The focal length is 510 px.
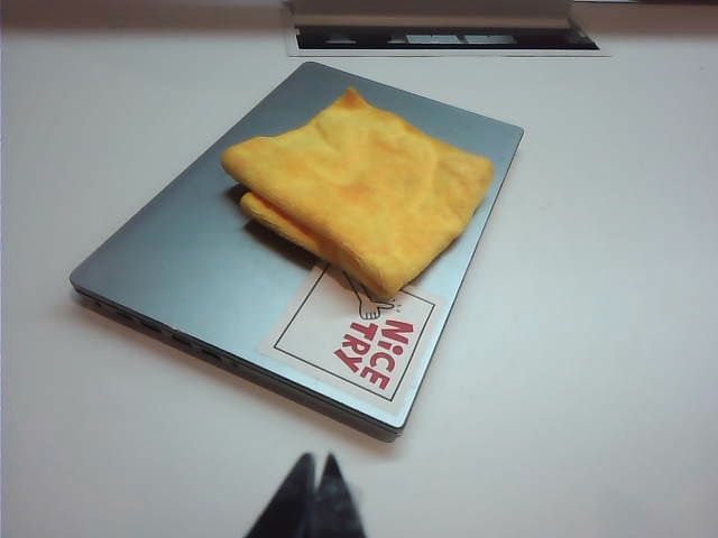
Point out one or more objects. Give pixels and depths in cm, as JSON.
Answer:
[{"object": "white sticker", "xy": [359, 330], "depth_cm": 31.6}, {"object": "yellow rag", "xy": [365, 191], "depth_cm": 36.5}, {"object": "white table", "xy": [583, 371], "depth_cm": 33.4}, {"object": "laptop", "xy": [169, 252], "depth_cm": 34.2}]

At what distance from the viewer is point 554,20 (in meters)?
0.704

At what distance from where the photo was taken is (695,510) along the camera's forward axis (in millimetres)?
282

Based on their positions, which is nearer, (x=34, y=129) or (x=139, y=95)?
(x=34, y=129)

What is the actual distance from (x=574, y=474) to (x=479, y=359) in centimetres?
8.5

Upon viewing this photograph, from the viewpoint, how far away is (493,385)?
0.322 m

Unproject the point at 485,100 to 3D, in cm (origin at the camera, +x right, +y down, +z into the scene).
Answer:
(12.6, -18.3, 55.0)

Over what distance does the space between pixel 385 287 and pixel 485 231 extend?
0.134 meters

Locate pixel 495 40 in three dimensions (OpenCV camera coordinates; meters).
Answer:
(0.161, -0.292, 0.650)

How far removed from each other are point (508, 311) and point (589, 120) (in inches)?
11.45

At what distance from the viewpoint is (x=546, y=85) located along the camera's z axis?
1.911 feet

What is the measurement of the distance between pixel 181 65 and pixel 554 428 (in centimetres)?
49.4

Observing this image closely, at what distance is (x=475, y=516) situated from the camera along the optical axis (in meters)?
0.270

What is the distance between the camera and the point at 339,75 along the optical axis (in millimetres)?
514

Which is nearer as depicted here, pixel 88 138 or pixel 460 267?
pixel 460 267

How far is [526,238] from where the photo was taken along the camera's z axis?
0.413 m

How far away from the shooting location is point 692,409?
32.3 cm
